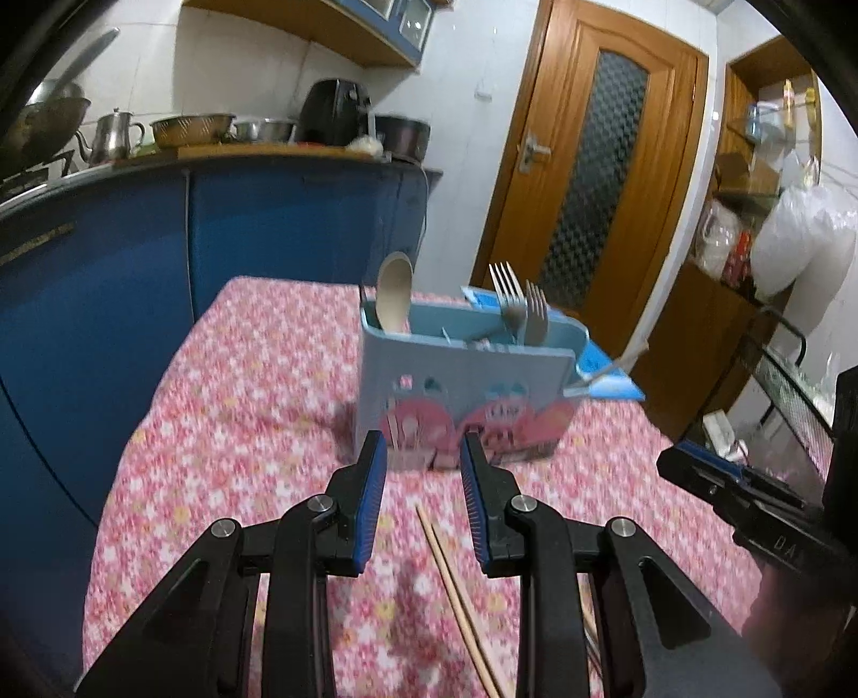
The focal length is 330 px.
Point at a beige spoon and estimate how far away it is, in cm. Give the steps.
Position in the image: (394, 275)
Edge pixels: (376, 291), (411, 293)
Apparent size = sqrt((411 - 376)^2 + (293 - 291)^2) = 35 px
True size: about 2.4 cm
Depth = focal length * true size / apparent size = 330 * 2.4 / 35 = 22.6 cm
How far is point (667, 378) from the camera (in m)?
1.070
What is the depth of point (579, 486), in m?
0.252
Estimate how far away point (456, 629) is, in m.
0.142
